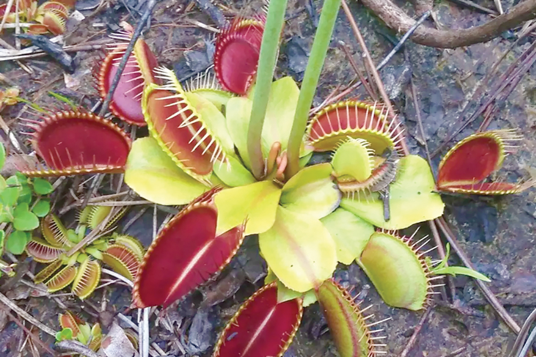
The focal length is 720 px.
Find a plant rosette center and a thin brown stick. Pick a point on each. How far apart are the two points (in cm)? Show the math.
Plant rosette center: at (275, 196), depth ≈ 16.2 cm
Thin brown stick: at (479, 282), depth ≈ 16.7 cm
Gap in the image plane ≈ 5.2 cm
Depth gap = 16.7 − 16.2 = 0.5 cm
Straight-line distance = √(gap in the image plane² + depth gap²) = √(5.2² + 0.5²) = 5.2 cm
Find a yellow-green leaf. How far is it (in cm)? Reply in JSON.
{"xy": [401, 198], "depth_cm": 16.7}
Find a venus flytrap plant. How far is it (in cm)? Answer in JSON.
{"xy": [85, 256], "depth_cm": 16.7}
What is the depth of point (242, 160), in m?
0.172
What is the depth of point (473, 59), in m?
0.190
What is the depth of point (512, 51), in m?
0.189
